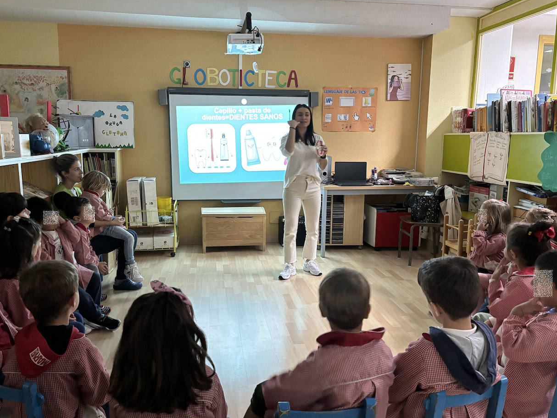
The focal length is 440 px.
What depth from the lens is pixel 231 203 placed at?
531 centimetres

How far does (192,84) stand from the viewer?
4973 mm

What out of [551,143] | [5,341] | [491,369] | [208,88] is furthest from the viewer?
[208,88]

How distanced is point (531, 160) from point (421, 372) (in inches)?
123

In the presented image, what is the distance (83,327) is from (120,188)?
319cm

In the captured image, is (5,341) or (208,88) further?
(208,88)

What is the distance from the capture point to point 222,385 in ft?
7.52

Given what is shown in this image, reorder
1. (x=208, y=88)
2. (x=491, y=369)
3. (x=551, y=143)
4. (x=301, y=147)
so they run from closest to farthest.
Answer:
(x=491, y=369), (x=551, y=143), (x=301, y=147), (x=208, y=88)

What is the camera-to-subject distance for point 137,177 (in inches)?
192

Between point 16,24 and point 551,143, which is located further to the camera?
point 16,24

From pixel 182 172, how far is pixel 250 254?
1.26 m

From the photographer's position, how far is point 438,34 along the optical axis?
4.99 metres

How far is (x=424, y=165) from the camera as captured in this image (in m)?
5.27

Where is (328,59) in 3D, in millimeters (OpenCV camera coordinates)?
(587, -1763, 5200)

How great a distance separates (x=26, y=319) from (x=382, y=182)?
394 cm

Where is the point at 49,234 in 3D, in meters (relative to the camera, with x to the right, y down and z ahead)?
(-1.39, 0.15, 2.64)

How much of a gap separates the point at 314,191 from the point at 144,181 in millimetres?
1857

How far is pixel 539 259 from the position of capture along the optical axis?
1547mm

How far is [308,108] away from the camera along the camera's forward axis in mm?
3973

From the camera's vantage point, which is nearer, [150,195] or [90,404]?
[90,404]

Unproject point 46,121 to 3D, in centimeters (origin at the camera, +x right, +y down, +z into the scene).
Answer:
(-185, -70, 347)

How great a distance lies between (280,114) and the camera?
5.20m

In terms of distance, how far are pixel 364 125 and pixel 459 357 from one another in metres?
4.43
